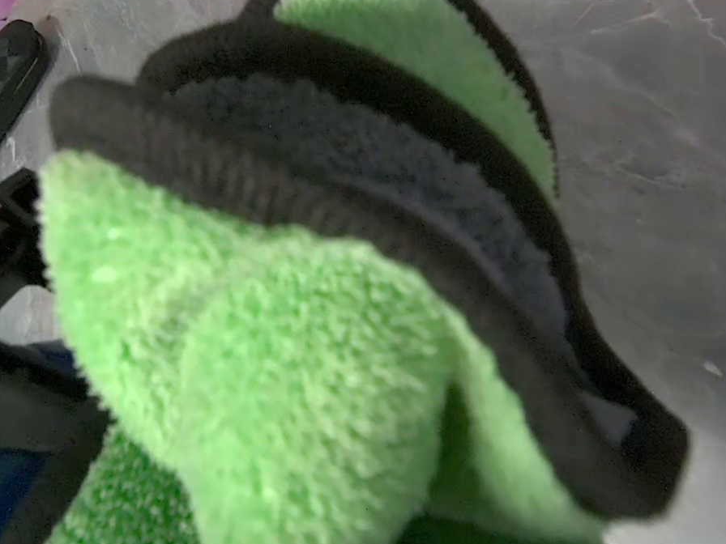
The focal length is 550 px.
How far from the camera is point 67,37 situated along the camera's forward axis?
1.503 ft

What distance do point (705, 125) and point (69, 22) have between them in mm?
498

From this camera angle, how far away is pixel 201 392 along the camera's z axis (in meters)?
0.060

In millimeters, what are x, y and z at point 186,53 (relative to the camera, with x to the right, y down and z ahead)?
(-24, -29, 70)

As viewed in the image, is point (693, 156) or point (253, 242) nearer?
point (253, 242)

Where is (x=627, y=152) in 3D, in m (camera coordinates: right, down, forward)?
(0.119, -0.053, 0.266)

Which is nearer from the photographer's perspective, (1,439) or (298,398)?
(298,398)

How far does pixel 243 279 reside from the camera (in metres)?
0.060

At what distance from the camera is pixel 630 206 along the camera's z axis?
0.864ft

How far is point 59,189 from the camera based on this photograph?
6.1 centimetres

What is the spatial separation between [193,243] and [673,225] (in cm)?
24.7

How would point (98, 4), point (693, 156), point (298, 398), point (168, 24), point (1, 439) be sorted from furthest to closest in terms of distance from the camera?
point (98, 4) → point (168, 24) → point (693, 156) → point (1, 439) → point (298, 398)

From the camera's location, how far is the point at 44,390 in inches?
4.27

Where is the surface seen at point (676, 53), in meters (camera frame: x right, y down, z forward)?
(0.141, -0.095, 0.263)

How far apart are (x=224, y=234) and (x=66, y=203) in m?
0.020

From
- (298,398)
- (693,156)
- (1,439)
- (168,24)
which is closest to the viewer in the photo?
(298,398)

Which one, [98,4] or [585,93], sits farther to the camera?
[98,4]

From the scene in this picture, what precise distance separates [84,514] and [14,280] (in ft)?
0.256

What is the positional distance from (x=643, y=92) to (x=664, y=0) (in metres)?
0.044

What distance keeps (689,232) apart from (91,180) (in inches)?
10.08

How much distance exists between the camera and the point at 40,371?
0.362 ft

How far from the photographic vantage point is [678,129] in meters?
0.259

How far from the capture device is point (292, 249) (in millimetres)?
60
